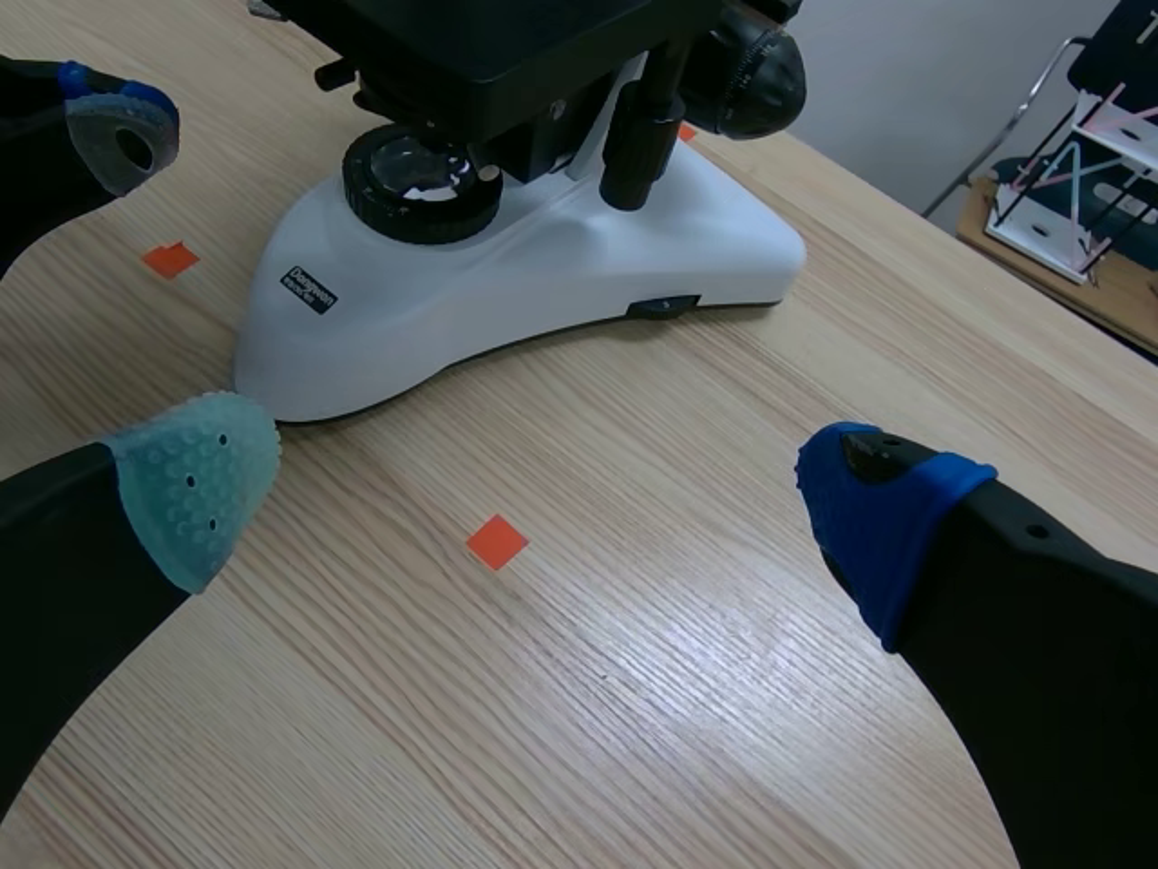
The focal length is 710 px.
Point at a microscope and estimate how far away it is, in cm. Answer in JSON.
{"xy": [529, 200], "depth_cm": 31.2}
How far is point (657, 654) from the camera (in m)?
0.293
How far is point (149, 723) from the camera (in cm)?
24.2
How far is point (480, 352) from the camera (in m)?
0.332
